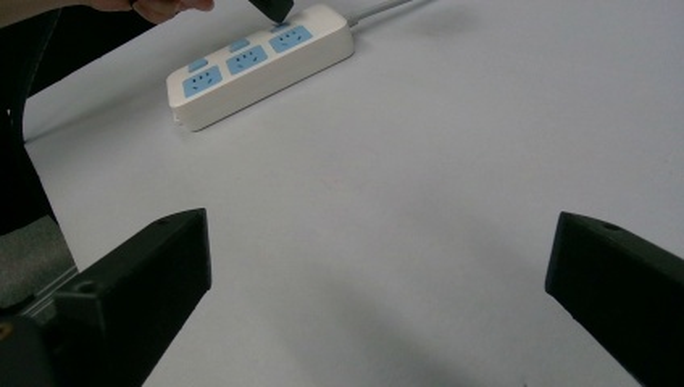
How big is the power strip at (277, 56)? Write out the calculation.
Real size ≈ 16.0 cm
Edge pixels: (171, 107), (347, 23)
Size in the image = √((347 - 171)² + (107 - 23)²) = 195 px
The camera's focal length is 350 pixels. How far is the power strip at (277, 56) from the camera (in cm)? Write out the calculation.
Distance = focal length · real size / size in the image = 350 · 16.0 / 195 = 28.7 cm
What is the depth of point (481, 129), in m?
0.216
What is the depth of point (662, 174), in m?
0.167
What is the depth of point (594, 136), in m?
0.191
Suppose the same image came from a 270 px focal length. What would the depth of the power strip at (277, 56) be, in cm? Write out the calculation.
Distance = focal length · real size / size in the image = 270 · 16.0 / 195 = 22.2 cm
